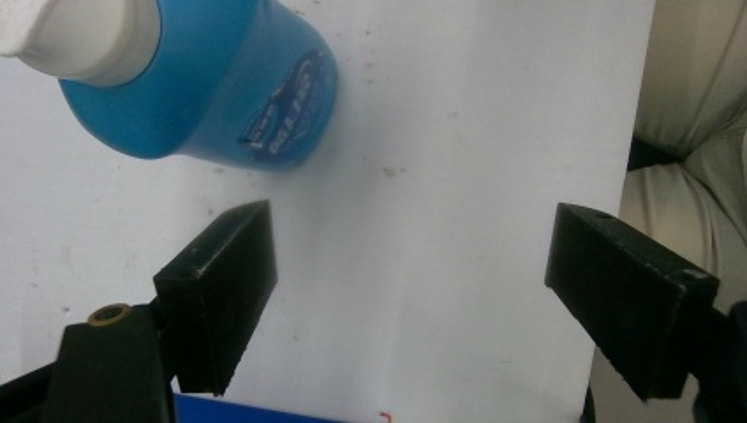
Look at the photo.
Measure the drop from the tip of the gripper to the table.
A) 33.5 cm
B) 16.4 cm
B
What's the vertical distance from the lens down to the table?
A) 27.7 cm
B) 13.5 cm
A
